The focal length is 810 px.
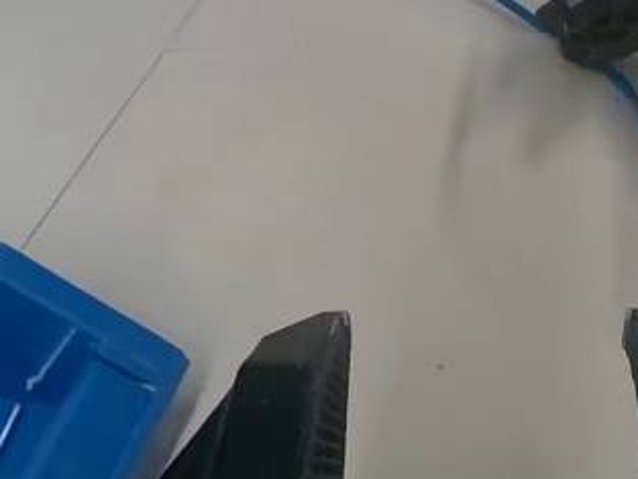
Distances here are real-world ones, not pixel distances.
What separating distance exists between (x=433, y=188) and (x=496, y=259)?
48 millimetres

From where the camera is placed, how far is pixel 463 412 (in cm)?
25.6

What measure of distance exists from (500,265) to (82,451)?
156mm

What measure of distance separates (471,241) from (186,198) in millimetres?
131

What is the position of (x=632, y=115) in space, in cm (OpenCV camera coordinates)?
(13.4, -5.3, 33.1)

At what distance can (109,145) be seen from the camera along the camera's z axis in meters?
0.406

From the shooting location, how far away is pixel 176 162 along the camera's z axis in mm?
385

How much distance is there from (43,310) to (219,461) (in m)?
0.186

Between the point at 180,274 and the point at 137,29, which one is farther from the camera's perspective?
the point at 137,29

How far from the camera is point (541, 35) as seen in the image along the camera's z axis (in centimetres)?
38.1

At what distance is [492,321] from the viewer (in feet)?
0.914

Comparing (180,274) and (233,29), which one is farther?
(233,29)

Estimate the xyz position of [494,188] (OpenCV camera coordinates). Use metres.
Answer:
(0.071, -0.021, 0.323)

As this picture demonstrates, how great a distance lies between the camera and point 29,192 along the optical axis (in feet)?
1.294

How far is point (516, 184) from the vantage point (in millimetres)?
321

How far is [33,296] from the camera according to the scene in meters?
0.237

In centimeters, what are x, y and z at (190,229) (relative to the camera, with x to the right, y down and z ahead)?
(-5.3, -0.4, 35.0)

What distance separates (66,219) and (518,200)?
0.200 m

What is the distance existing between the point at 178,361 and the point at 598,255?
0.500 ft

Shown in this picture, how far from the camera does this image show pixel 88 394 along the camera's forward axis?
0.236 metres
